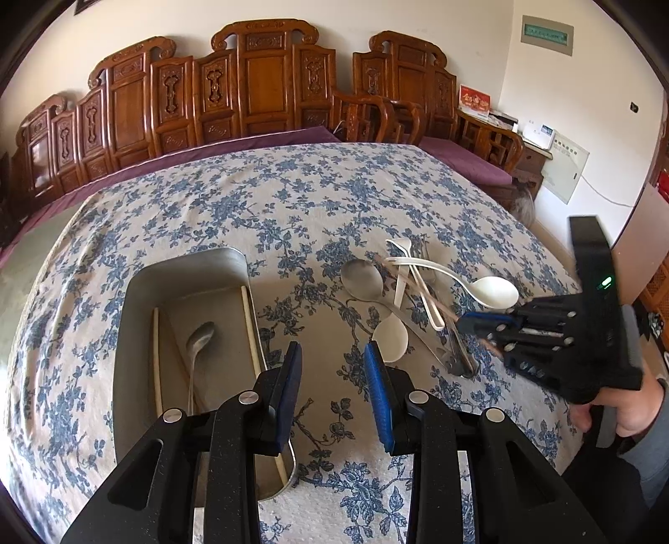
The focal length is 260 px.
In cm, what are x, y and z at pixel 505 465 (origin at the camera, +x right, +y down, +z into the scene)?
(4.3, 4.6, 4.2)

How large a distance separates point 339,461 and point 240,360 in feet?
0.383

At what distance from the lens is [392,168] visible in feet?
1.730

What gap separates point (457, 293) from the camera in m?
0.281

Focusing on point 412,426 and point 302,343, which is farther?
point 302,343

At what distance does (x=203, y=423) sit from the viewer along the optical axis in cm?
7.1

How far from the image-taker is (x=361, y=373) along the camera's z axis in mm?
209

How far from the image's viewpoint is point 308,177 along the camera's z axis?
0.456 m

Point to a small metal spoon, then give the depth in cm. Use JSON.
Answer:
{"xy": [199, 339], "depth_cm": 21.3}

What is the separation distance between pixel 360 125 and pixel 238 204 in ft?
2.393

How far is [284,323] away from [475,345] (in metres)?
0.194

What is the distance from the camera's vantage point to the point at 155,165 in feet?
2.675

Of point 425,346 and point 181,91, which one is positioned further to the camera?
point 181,91

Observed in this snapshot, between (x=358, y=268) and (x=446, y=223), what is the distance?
0.201 m

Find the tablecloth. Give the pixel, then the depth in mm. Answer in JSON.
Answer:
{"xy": [293, 188], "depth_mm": 419}

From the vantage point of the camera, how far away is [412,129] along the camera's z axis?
2.482 feet

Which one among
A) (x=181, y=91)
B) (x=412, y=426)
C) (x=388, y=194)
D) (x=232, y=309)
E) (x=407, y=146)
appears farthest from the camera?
(x=181, y=91)

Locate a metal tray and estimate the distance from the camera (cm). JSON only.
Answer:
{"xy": [138, 293], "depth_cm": 19.4}

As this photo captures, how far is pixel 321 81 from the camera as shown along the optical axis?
978 millimetres

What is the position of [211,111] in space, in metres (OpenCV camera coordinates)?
(-0.572, -0.809, 0.900)
